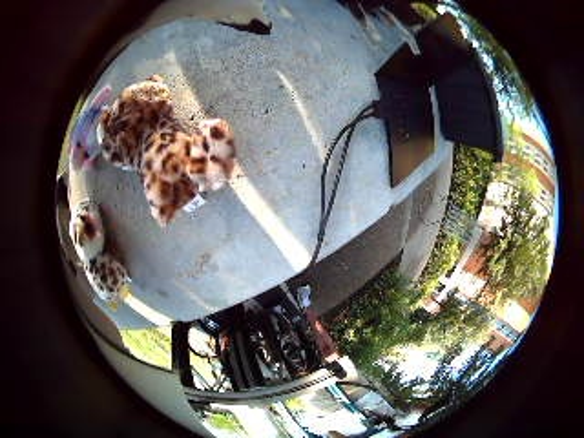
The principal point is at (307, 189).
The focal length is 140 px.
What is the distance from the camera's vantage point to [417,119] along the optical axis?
255 mm

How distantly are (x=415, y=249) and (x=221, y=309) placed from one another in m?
3.07

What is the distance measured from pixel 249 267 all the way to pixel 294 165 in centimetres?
16.9

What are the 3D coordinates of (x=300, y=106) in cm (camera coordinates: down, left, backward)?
(-12.4, 0.5, -15.4)

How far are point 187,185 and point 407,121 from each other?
0.40 metres

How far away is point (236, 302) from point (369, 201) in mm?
335

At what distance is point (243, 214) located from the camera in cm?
16.7

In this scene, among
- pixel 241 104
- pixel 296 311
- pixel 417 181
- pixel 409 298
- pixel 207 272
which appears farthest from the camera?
pixel 409 298

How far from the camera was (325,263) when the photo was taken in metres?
1.04

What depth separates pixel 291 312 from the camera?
1.825ft

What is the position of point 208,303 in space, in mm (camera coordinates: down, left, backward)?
(187, 176, -181)

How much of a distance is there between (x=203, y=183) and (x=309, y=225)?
0.17 m

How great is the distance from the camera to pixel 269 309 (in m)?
0.47

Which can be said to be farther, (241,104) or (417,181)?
(417,181)

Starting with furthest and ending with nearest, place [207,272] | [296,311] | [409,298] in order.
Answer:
[409,298] > [296,311] > [207,272]

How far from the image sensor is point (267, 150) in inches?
6.14

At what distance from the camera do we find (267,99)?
135mm

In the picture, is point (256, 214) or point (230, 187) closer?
point (230, 187)

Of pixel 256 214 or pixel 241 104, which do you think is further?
pixel 256 214

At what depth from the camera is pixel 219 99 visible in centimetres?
11.3

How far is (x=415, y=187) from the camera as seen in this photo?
383mm

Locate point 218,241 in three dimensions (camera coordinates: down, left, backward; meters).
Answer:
(0.052, 0.115, -0.161)

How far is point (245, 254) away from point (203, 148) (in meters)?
0.16
